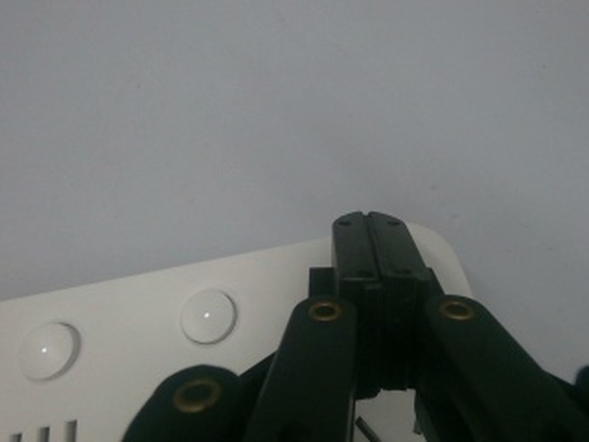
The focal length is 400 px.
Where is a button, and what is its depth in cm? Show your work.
Position in the image: (208, 308)
Edge pixels: (188, 337), (228, 297)
Size in the image = sqrt((228 - 188)**2 + (337 - 297)**2) = 57 px
Real size ~ 1.4 cm
Distance = focal length * real size / size in the image = 400 * 1.4 / 57 = 9.8 cm
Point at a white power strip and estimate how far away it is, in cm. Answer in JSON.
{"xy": [54, 360], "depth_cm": 10.1}
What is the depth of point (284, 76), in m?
0.183
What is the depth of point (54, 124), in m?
0.171
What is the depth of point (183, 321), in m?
0.106
